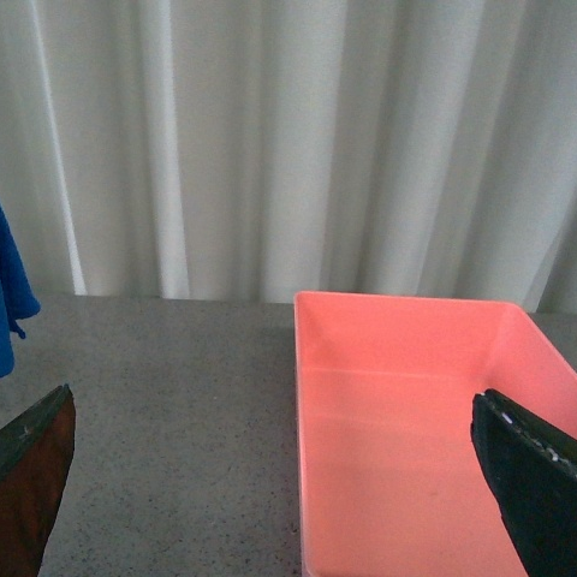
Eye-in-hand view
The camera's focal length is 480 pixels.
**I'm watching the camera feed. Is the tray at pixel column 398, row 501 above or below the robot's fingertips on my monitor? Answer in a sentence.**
The tray at pixel column 398, row 501 appears below the robot's fingertips in the photo.

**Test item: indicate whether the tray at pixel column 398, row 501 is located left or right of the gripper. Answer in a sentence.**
With the gripper as reference, the tray at pixel column 398, row 501 sits to the right.

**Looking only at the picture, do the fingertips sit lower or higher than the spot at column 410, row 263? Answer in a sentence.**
In the picture, the fingertips appear lower than the spot at column 410, row 263.

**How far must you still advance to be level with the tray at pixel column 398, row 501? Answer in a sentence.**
Along where the gripper points, the separation between its tips and the tray at pixel column 398, row 501 is 7.5 in.

